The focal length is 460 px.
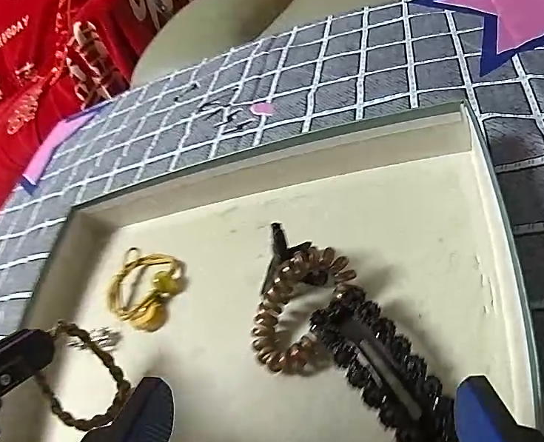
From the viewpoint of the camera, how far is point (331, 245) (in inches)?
9.33

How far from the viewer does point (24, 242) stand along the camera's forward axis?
0.414 m

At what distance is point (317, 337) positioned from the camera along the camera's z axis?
0.186 m

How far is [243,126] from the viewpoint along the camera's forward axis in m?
0.359

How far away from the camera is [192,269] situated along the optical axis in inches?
10.62

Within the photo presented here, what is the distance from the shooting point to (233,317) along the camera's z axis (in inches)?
9.16

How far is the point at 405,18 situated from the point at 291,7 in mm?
523

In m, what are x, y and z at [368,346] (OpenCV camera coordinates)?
(0.038, 0.050, 0.172)

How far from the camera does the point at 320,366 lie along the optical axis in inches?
7.63

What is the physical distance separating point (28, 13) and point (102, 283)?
1.648 metres

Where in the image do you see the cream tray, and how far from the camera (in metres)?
(502,235), 0.169 metres

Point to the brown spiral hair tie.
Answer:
(290, 312)

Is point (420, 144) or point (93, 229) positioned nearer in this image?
point (420, 144)

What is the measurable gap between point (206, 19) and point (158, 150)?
508mm

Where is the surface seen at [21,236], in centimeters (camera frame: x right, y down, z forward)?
(-26.4, 1.0, 42.9)

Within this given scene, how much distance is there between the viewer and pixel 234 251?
0.265 m

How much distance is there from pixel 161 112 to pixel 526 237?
1.211 ft

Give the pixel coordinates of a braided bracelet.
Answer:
[95, 374]

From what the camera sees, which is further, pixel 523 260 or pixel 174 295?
pixel 174 295

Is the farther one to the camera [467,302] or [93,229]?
[93,229]
